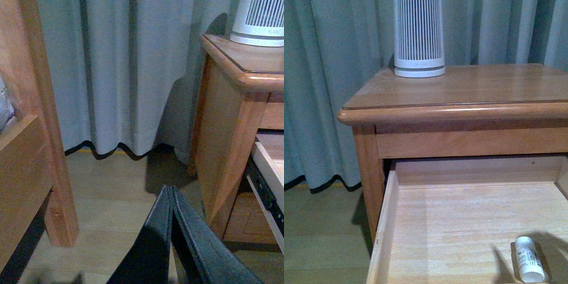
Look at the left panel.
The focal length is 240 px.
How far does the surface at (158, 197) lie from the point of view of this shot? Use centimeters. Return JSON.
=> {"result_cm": 9.0}
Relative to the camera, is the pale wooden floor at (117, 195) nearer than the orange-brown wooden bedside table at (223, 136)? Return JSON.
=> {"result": false}
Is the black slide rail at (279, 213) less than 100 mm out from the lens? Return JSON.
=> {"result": false}
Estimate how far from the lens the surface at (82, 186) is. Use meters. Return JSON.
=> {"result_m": 0.874}
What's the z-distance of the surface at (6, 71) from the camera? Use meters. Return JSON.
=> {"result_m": 0.394}
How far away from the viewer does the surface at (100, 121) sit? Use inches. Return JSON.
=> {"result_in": 35.1}
